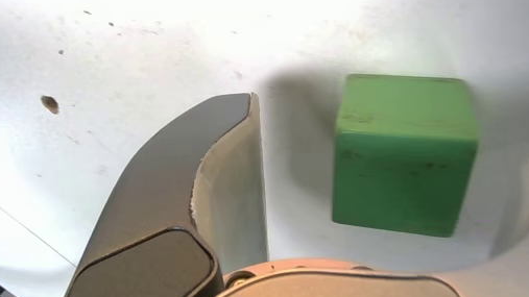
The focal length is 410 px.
Query: What's the end-to-end length of the green cube (inches)? Round it. Answer in JSON.
Result: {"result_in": 2}
Query: width check, the green cube vs 1 inch: is it wider
Answer in JSON.
Result: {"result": true}
